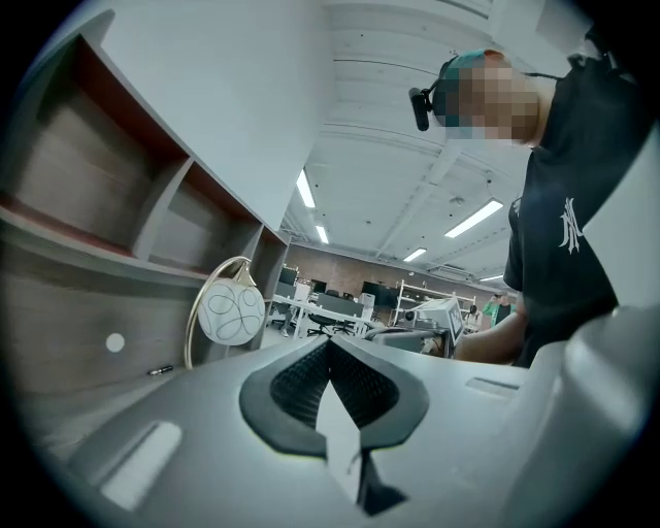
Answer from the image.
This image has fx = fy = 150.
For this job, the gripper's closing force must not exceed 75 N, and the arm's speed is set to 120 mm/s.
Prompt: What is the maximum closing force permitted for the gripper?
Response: The maximum permitted closing force is 75 N.

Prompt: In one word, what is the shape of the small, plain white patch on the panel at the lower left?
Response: Round

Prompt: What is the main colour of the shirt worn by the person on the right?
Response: Black

Prompt: The lamp seen at <231, 312> is less than 0.5 feet from camera, true? Yes or no?
Response: no

Prompt: If I'm looking through this camera, how far away is the spot at pixel <320, 206> (feet)?
Response: 12 feet

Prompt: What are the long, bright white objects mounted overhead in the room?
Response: They are ceiling lights.

